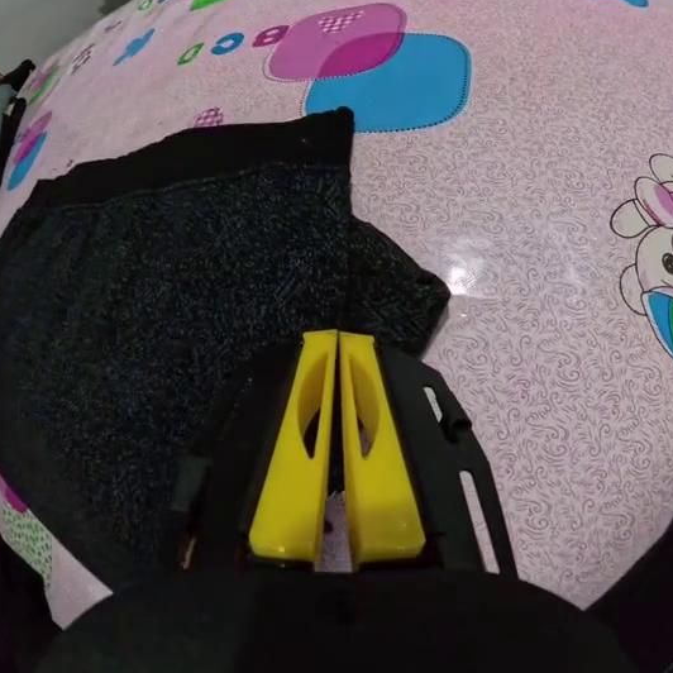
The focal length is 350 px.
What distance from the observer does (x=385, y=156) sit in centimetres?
25.7

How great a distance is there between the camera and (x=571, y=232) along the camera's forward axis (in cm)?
20.2

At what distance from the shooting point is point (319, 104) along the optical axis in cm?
29.1

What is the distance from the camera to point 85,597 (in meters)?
0.260

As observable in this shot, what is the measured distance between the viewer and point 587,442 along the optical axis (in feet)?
0.576

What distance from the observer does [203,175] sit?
0.284 metres

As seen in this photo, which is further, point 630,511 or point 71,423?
point 71,423

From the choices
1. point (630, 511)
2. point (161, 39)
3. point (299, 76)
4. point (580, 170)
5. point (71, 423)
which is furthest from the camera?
point (161, 39)

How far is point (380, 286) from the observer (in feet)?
0.705

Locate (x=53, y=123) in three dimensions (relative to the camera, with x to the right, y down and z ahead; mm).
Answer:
(-616, -461, 539)

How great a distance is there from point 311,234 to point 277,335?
2.83 inches

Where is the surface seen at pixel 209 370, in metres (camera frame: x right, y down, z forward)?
(-0.085, 0.023, 0.230)

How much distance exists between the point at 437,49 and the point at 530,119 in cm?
12.5

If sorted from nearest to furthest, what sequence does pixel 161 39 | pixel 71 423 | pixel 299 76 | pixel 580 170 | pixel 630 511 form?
1. pixel 630 511
2. pixel 580 170
3. pixel 71 423
4. pixel 299 76
5. pixel 161 39

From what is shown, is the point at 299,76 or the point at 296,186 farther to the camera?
the point at 299,76

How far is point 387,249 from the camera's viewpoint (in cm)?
22.2

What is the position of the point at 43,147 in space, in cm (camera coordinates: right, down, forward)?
(-60.6, -38.8, 52.0)

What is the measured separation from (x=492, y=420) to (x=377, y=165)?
0.202 meters

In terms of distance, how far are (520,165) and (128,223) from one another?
345mm

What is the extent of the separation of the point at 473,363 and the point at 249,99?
0.341 meters

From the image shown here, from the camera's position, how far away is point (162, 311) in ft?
0.839

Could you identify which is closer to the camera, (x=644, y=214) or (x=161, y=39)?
(x=644, y=214)

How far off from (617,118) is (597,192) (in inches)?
3.40
